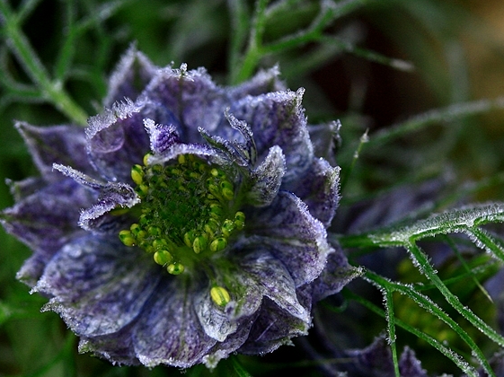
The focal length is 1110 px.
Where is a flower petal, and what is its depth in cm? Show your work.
Position in the image: (97, 284)
Endpoints: (31, 291), (162, 276)
Size in the image = √((162 - 31)² + (291 - 276)²) = 132 px
Real size ≈ 1.5 cm
Distance from the camera = focal length × real size / size in the image = 1110 × 1.5 / 132 = 12.6 cm
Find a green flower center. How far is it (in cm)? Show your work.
Position in the image: (183, 213)
Endpoints: (169, 162), (217, 302)
Size in the image = √((217 - 169)² + (302 - 162)²) = 148 px
Real size ≈ 1.6 cm
Distance from the camera = focal length × real size / size in the image = 1110 × 1.6 / 148 = 12.0 cm
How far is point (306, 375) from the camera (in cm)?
13.7
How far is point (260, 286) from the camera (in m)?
0.119
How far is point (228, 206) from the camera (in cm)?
12.6
